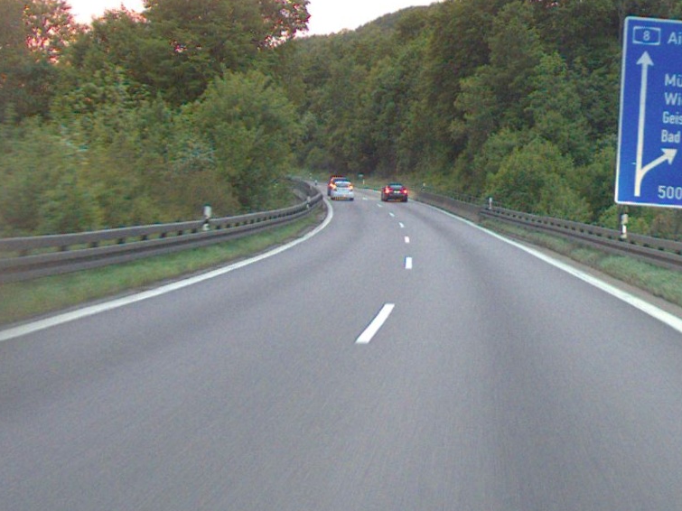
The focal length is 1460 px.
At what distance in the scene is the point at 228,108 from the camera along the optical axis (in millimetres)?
69374

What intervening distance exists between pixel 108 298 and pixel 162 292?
1662 millimetres

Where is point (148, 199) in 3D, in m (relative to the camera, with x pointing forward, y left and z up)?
(44.75, 5.72, 1.64)

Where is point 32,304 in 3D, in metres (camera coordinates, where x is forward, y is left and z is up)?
(19.78, 4.00, -0.60)

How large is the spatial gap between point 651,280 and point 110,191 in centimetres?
1838

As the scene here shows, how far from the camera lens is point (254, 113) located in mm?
69675

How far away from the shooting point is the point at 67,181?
37460mm

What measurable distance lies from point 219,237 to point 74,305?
15.5m

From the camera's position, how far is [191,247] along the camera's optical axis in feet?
106

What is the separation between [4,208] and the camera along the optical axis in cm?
3740

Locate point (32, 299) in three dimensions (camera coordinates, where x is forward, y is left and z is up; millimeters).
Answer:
(19949, 4040, -535)

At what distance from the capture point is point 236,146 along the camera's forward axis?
5986 centimetres

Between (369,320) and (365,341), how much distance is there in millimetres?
2788

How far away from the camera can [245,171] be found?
69140 millimetres

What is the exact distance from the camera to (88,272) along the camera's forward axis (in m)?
24.6

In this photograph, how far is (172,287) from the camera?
2605cm
